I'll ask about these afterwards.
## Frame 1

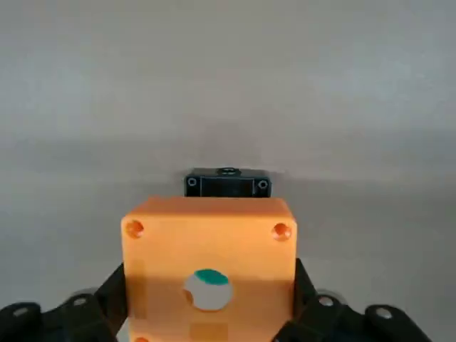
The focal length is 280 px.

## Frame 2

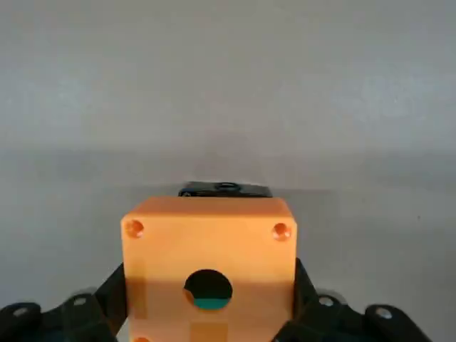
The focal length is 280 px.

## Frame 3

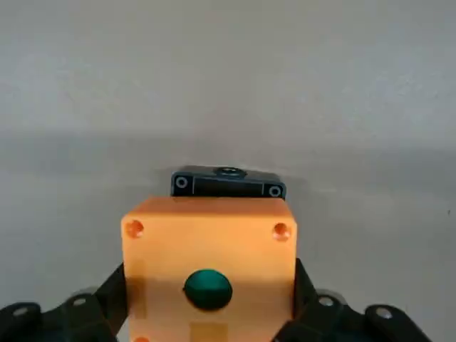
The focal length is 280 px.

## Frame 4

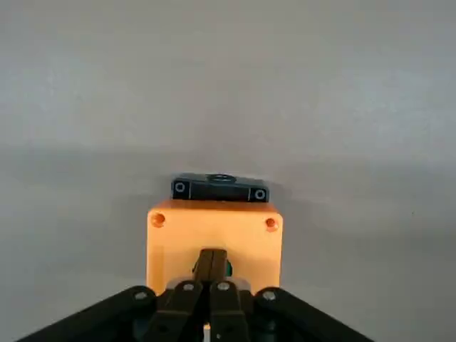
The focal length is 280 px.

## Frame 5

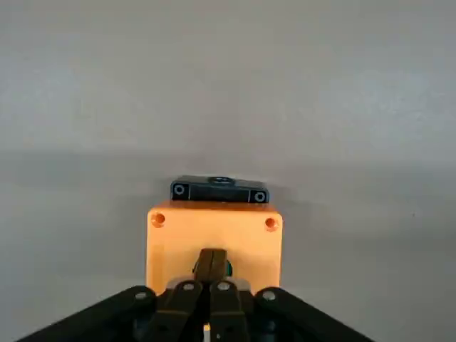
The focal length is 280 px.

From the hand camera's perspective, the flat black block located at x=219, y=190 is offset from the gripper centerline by 3.5 cm up.
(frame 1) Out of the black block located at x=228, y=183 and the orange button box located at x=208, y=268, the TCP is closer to the orange button box.
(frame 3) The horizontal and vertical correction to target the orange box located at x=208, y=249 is 0.0 cm to the left and 2.3 cm up.
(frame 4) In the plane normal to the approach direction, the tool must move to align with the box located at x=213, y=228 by 0.1 cm to the left and 1.9 cm up.
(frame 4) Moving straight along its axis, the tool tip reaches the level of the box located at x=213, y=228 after 0.8 cm.
